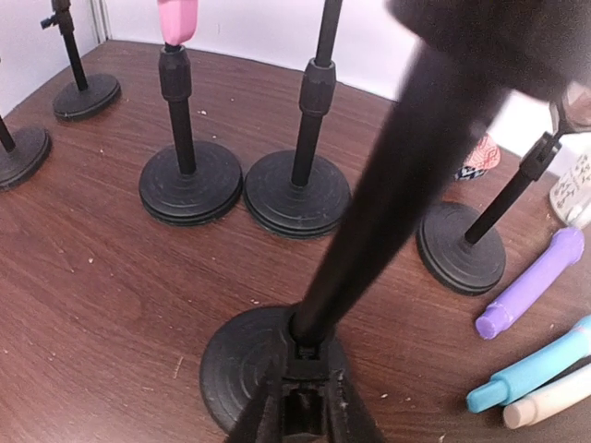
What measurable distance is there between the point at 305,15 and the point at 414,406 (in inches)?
21.32

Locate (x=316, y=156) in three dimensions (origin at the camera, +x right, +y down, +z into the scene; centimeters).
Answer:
(1.8, -6.9, 33.8)

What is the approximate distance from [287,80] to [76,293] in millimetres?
410

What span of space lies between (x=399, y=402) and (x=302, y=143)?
0.230 meters

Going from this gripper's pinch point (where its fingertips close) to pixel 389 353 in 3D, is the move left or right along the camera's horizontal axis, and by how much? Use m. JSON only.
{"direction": "right", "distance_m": 0.073}

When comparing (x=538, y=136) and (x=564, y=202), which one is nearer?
(x=564, y=202)

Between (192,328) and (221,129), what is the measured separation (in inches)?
9.53

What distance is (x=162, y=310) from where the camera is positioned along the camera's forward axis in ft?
0.764

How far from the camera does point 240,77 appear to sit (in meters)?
0.448

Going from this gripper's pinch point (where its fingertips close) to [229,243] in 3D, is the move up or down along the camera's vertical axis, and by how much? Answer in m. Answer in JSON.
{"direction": "up", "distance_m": 0.033}

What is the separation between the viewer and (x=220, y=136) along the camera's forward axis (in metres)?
0.362

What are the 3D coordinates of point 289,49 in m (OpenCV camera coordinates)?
(-0.018, -0.297, 0.494)

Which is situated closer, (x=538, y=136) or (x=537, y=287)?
(x=537, y=287)

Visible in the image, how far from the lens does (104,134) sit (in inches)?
13.47

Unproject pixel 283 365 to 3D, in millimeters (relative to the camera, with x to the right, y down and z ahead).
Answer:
(-5, 42, 84)

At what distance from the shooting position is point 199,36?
1.689 ft

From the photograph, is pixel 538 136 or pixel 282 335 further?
pixel 538 136

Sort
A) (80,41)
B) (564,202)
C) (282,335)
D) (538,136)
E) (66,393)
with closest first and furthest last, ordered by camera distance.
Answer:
1. (282,335)
2. (66,393)
3. (564,202)
4. (538,136)
5. (80,41)

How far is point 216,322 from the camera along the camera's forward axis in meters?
0.235

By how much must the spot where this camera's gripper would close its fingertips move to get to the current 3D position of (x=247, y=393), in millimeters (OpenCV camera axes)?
(-38, 67, 101)

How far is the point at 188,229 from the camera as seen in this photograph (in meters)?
0.282

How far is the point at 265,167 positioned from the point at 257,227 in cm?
6.4

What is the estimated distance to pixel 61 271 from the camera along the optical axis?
233 mm

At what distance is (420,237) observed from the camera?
30.0 centimetres

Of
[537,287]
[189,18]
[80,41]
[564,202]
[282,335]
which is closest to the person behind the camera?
[282,335]

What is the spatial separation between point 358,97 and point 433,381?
40.3 centimetres

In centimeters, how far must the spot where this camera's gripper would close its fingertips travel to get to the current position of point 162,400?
16.4
